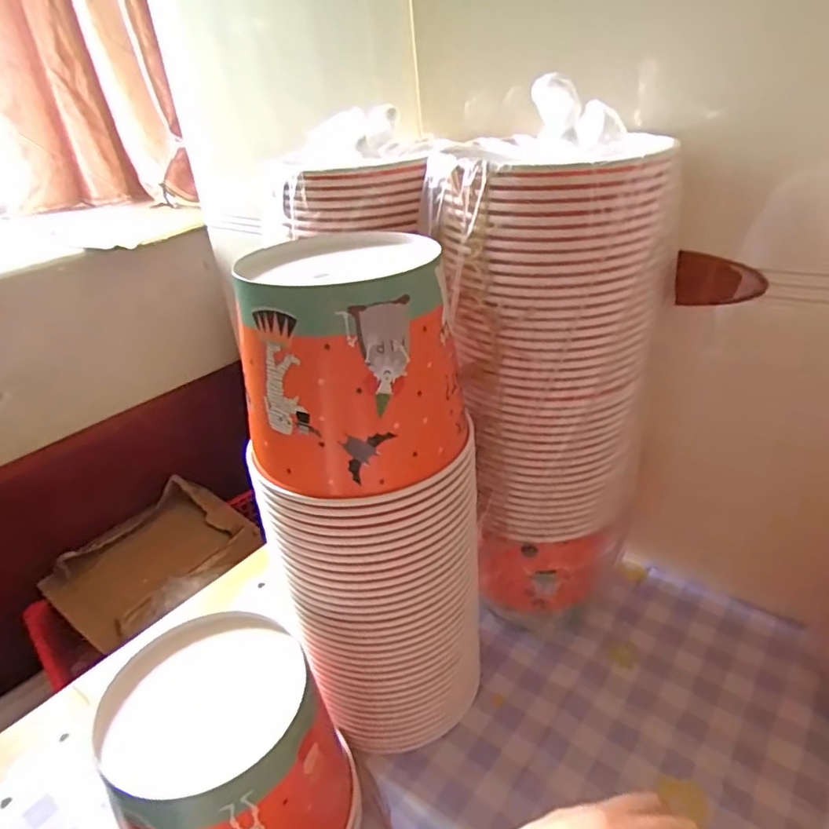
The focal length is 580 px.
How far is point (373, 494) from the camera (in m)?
0.374
